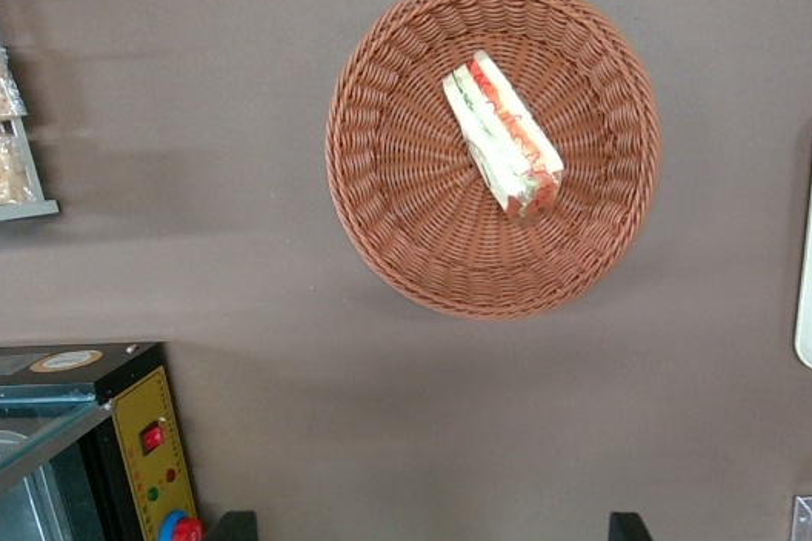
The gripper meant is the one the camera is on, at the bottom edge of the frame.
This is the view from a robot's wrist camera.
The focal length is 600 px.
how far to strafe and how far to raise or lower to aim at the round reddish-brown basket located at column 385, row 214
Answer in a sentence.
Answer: The alignment correction needed for the round reddish-brown basket located at column 385, row 214 in the gripper's own frame is 78 mm left and 94 mm up.
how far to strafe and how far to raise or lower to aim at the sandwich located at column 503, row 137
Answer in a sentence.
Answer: The alignment correction needed for the sandwich located at column 503, row 137 in the gripper's own frame is 31 mm right and 151 mm up.
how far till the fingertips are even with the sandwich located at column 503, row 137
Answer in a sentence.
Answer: To be level with the sandwich located at column 503, row 137, the gripper must still advance 332 mm.
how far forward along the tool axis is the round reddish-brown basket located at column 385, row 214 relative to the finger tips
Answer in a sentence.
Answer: The along-axis distance from the fingertips to the round reddish-brown basket located at column 385, row 214 works out to 428 mm.
